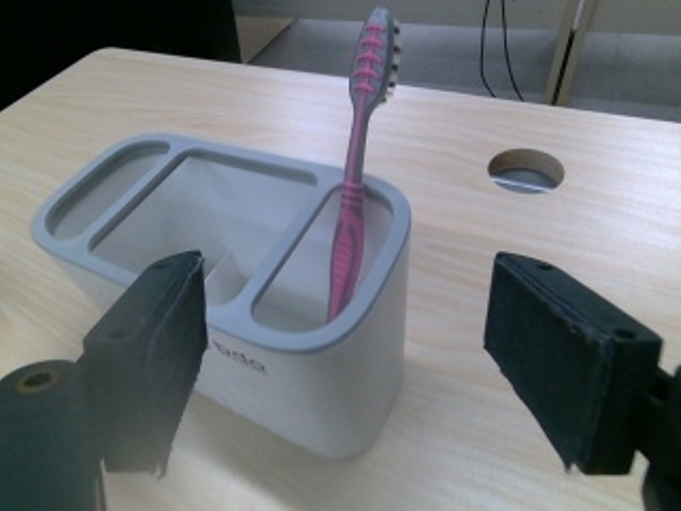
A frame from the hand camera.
| point 264,60 z distance from camera (millimeters) | 1834 |
| depth gap point 528,88 vs point 494,394 (millimeters) | 1181 |
| 3D dist point 528,88 to point 264,60 (millimeters) | 1000 |
| point 47,56 z-depth (millimeters) | 1083 |
| depth to point 115,207 (millimeters) | 181 |
